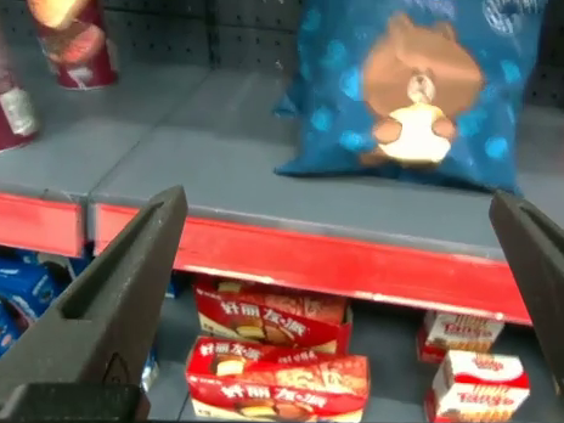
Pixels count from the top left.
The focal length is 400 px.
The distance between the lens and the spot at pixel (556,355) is 0.09 metres.
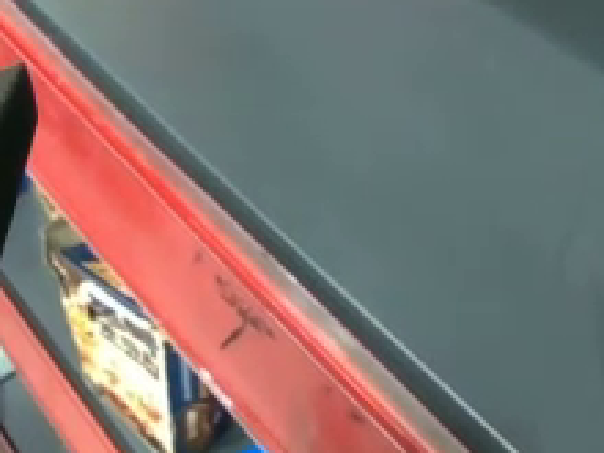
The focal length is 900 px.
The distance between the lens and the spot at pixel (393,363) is 0.23 metres.
